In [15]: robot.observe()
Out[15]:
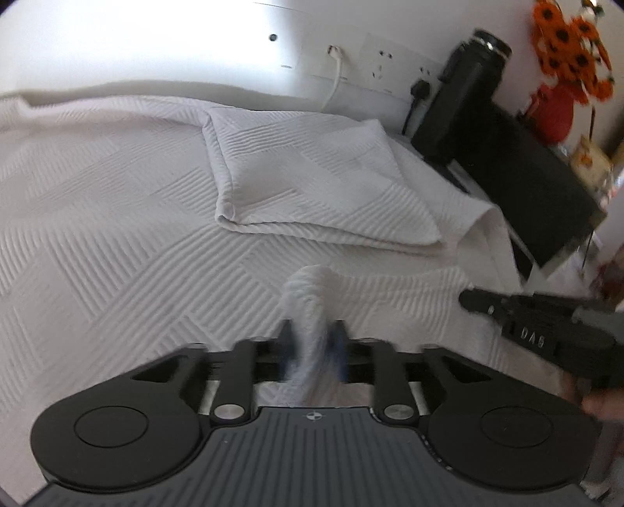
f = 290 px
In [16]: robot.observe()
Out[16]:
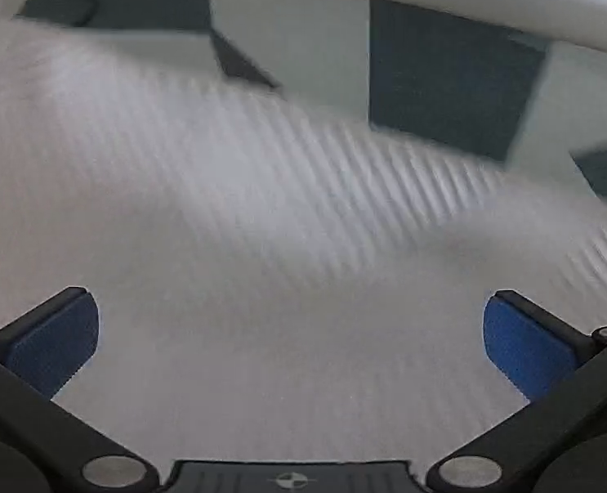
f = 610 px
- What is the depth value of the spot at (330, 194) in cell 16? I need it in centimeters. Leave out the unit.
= 23.0
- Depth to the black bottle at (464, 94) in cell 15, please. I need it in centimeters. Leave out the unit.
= 36.1
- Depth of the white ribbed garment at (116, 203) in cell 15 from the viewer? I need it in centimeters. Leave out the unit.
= 19.2
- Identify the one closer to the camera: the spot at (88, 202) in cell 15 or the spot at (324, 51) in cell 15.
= spot at (88, 202) in cell 15
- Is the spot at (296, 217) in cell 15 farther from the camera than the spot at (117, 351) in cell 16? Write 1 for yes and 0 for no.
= 1
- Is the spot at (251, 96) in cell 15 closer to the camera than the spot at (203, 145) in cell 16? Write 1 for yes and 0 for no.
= 0
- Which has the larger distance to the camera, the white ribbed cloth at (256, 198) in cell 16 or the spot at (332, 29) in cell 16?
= spot at (332, 29) in cell 16
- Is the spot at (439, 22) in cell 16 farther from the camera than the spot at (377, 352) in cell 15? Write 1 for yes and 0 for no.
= 1
